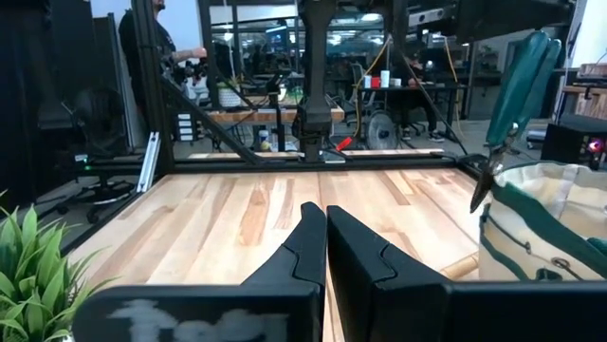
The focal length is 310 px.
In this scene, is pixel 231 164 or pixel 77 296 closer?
pixel 77 296

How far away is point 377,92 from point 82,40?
314.2 cm

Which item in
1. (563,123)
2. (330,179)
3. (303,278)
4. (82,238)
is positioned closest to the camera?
(303,278)

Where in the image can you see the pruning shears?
[521,89]

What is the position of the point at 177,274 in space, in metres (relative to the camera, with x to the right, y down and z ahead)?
(-0.159, 0.134, 0.393)

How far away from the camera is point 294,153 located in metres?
0.825

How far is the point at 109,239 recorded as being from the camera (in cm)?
47.1

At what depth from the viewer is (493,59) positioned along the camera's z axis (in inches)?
175.27

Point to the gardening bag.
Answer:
(550, 223)

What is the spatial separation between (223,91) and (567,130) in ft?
10.624

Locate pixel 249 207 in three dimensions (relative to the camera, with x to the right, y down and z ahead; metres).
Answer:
(-0.097, 0.072, 0.575)

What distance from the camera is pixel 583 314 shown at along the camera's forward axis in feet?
0.121

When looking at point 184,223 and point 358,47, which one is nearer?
point 184,223

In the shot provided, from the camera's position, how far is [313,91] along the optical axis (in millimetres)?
702

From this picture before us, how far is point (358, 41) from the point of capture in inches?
174.67

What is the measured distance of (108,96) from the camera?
7.967 ft

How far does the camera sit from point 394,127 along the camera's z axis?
351.5 cm

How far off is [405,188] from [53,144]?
32.61 inches
